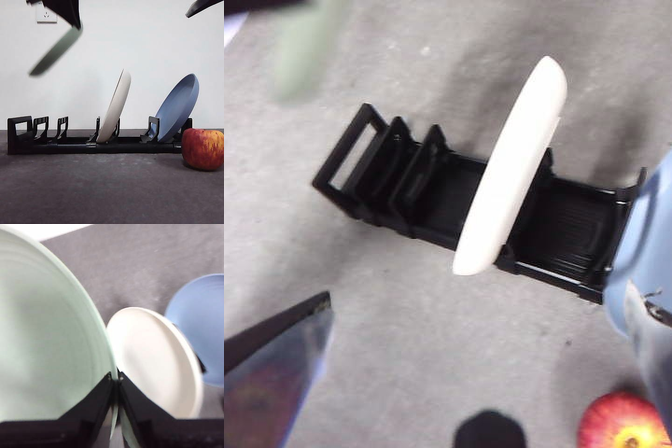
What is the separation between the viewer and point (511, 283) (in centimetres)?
42.9

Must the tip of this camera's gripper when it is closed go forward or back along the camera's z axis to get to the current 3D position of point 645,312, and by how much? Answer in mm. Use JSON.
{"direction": "back", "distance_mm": 20}

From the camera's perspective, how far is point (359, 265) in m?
0.501

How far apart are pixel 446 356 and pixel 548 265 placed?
0.442 feet

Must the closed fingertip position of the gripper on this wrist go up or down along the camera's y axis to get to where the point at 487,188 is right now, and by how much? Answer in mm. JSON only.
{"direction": "up", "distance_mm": 49}

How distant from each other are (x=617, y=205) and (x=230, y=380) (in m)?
0.381

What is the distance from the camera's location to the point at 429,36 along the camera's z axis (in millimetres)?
647

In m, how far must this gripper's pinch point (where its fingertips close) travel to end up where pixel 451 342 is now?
0.304

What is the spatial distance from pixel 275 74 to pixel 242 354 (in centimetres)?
73.8

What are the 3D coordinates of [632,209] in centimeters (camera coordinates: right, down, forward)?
(16.9, -1.3, 37.5)

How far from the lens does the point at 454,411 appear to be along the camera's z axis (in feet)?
1.287

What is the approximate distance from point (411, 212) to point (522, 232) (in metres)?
0.128

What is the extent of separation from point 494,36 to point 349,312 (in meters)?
0.425

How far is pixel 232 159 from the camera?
66.6 cm

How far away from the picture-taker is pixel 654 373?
0.359 ft

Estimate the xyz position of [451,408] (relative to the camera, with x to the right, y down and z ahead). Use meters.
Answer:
(0.003, 0.171, 0.394)

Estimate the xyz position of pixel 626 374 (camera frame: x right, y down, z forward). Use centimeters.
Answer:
(15.6, 13.2, 35.8)

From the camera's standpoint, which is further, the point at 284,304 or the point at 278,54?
the point at 278,54

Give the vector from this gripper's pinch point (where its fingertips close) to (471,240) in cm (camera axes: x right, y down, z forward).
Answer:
(0.6, -1.4, 16.5)

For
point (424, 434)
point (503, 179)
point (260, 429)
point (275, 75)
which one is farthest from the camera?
point (275, 75)

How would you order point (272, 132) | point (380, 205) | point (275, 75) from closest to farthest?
1. point (380, 205)
2. point (272, 132)
3. point (275, 75)

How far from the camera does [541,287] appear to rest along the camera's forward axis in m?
0.417

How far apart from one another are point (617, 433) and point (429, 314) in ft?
0.695

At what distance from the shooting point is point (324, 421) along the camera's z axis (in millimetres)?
429

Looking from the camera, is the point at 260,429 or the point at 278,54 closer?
the point at 260,429

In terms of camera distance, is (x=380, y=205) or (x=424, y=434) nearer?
(x=424, y=434)

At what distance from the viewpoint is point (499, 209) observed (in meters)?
0.285
